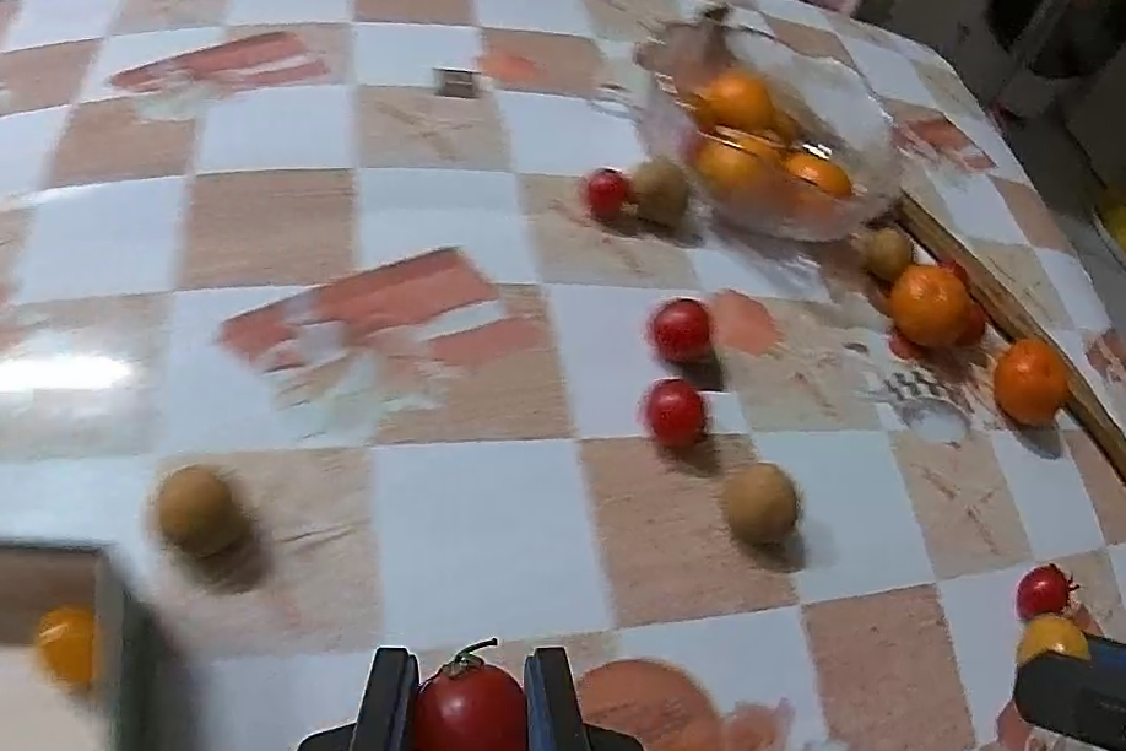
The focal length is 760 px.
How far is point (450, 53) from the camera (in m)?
0.336
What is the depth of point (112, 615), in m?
0.162
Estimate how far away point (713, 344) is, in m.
0.273
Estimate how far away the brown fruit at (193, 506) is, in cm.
20.4
